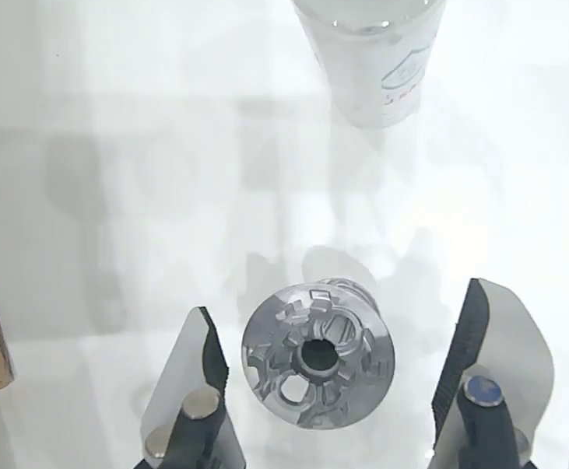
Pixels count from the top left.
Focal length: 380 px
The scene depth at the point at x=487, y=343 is 76 millimeters.
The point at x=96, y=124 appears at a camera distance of 210 millimeters.
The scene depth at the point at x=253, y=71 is 187 millimeters.
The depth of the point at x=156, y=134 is 202 millimeters.
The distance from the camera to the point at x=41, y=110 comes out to 217 millimeters.
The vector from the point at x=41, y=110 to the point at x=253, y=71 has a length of 113 millimeters.
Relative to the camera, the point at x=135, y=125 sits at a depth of 205 millimeters.
